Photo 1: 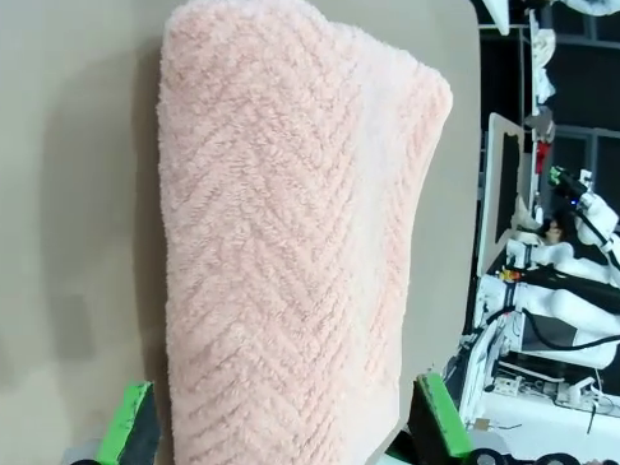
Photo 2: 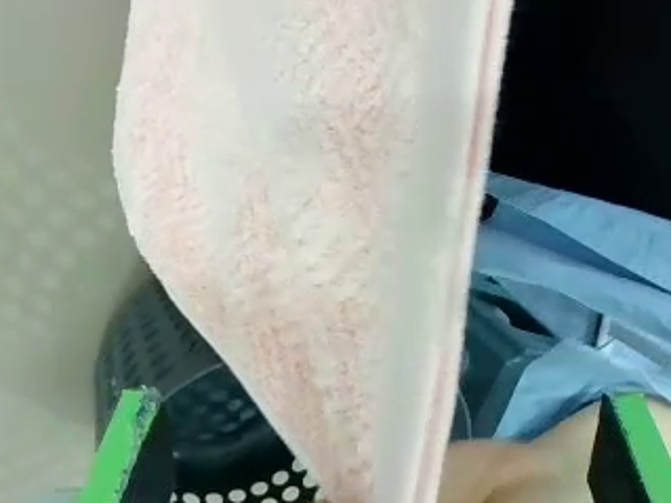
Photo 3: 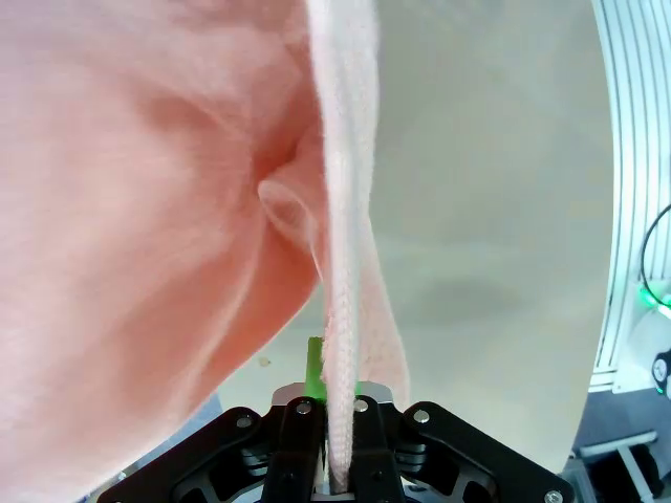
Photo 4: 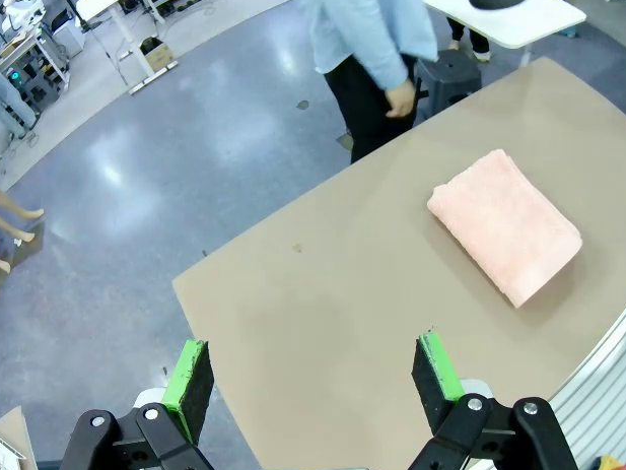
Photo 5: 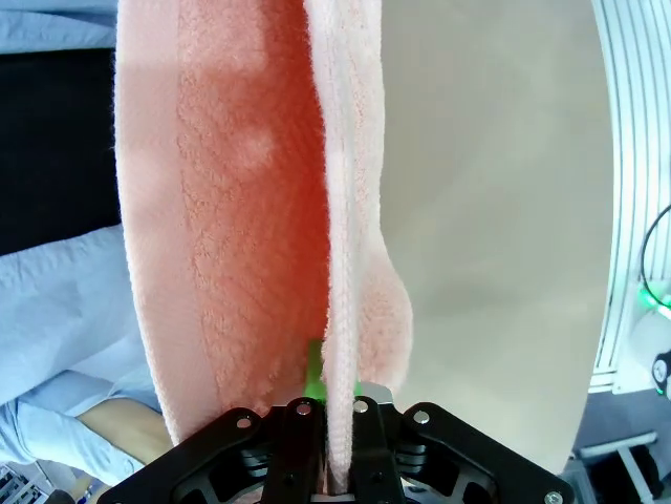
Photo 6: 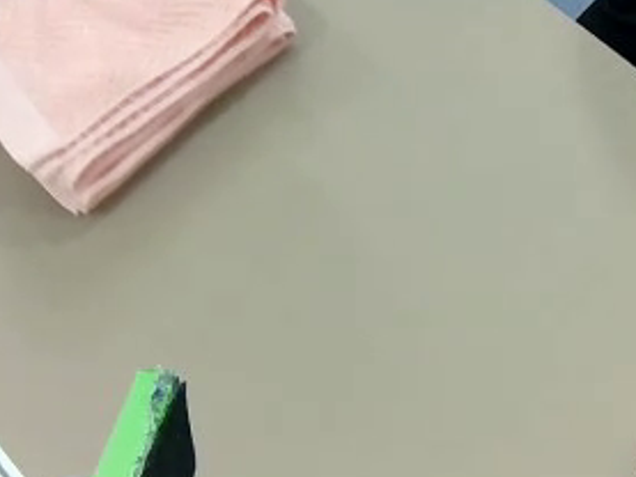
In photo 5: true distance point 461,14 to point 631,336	627 millimetres.
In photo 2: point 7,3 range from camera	458 millimetres.
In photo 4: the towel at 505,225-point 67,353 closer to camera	The towel at 505,225.
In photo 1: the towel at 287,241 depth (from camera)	164 millimetres.
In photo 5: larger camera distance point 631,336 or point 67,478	Point 67,478.
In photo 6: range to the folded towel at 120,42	627 millimetres.
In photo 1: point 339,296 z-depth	177 millimetres.
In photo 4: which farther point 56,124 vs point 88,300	Point 56,124.
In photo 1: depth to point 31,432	137 millimetres.
